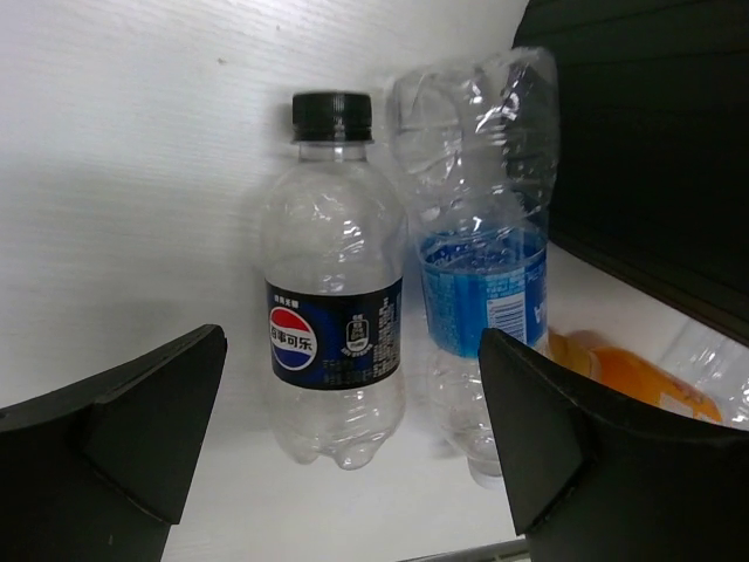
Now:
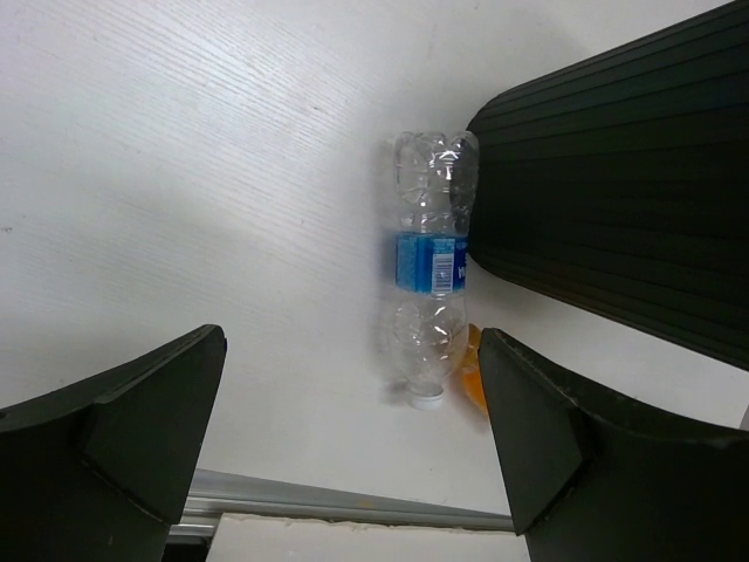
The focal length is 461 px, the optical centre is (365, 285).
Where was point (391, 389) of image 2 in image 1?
[441, 444]
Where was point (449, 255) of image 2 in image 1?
[517, 297]
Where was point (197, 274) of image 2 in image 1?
hidden
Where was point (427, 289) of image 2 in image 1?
hidden
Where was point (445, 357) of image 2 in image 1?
hidden
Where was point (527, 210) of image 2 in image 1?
[675, 208]
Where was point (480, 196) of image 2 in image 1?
[563, 154]
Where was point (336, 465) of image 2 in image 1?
[385, 538]
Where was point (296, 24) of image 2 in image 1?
out of view
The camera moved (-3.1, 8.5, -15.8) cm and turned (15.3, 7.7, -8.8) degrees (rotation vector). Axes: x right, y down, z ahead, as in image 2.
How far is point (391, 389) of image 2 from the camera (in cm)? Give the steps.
Match in image 1: (441, 444)
Lens distortion: small
Corrected for the turn = (441, 444) rotated by (-15.3, -7.7, 8.8) degrees = (346, 604)
Disparity in y = 604 - 389 = 215 px
Pixels from centre = 604 - 285 = 319 px
Depth = (focal length * move down - pixels from centre * move ahead) / disparity = (461 * 8.5 - 319 * (-15.8)) / 215 = (3918.5 - (-5040.2)) / 215 = 8958.7 / 215 = 41.7 cm
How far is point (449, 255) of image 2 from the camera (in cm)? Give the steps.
Match in image 1: (517, 297)
Lens distortion: small
Corrected for the turn = (517, 297) rotated by (-15.3, -7.7, 8.8) degrees = (443, 440)
Disparity in y = 440 - 255 = 185 px
Pixels from centre = 440 - 285 = 155 px
Depth = (focal length * move down - pixels from centre * move ahead) / disparity = (461 * 8.5 - 155 * (-15.8)) / 185 = (3918.5 - (-2449)) / 185 = 6367.5 / 185 = 34.4 cm
